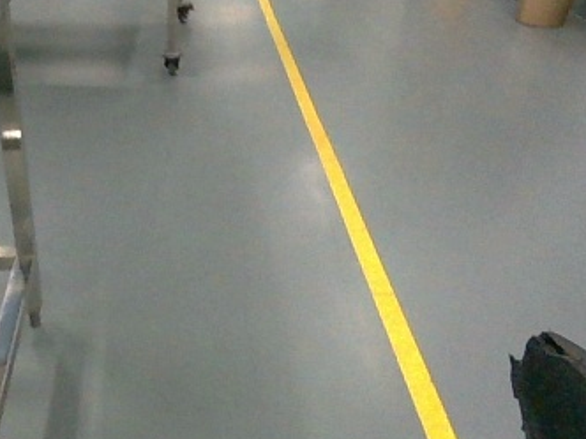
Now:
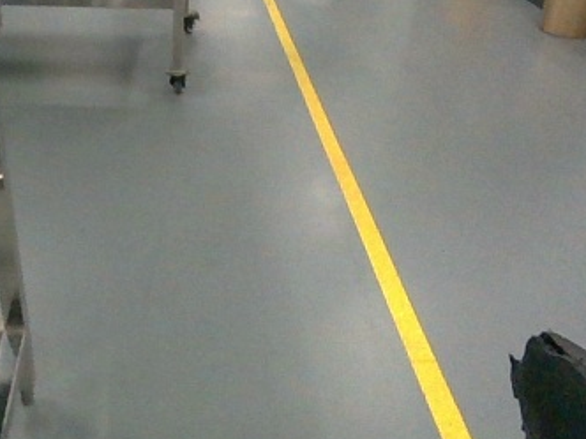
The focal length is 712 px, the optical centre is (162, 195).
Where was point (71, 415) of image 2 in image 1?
[73, 335]
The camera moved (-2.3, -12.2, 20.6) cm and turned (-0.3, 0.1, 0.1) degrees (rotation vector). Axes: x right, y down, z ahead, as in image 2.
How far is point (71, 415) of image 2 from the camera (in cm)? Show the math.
Match in image 1: (73, 335)
Lens distortion: small
Corrected for the turn = (73, 335) rotated by (0.3, -0.1, -0.1) degrees = (72, 331)
Shift in y = 331 - 415 = -84 px
Pixels from centre = 331 - 195 = 136 px
Depth = (focal length * move down - pixels from centre * move ahead) / shift = (712 * (-12.2) - 136 * 20.6) / (-84) = (-8686.4 - 2801.6) / (-84) = -11488 / (-84) = 136.8 cm
